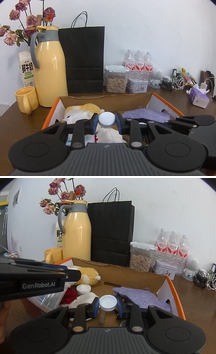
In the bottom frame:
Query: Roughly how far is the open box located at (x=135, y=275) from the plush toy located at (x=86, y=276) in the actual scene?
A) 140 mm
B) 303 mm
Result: A)
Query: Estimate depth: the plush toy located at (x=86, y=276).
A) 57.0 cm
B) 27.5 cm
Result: B)
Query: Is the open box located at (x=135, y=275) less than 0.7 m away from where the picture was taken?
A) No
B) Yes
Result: B)
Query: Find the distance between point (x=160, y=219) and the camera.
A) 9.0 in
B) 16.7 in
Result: B)
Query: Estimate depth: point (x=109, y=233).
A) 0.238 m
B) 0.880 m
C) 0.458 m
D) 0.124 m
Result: C)
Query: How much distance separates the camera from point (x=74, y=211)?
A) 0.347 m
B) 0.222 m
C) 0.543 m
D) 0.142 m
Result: A)
